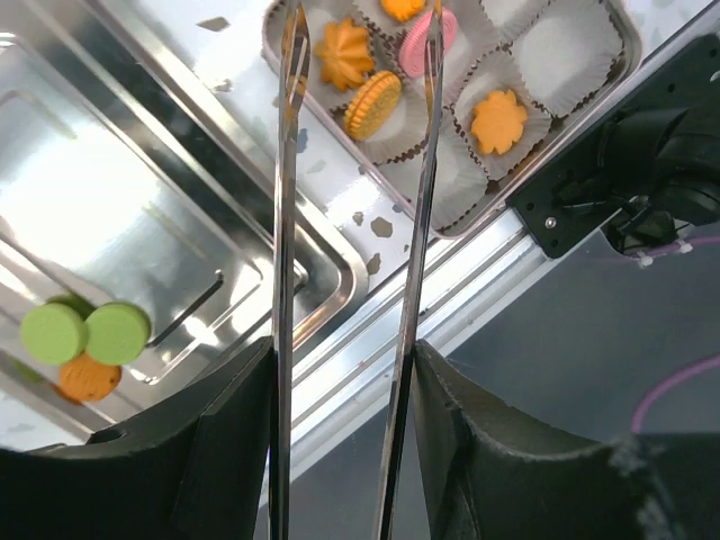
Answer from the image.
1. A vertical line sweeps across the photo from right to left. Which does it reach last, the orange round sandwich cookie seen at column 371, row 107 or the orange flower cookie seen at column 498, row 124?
The orange round sandwich cookie.
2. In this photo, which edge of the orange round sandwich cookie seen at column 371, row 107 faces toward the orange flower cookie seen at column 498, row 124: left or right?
Right.
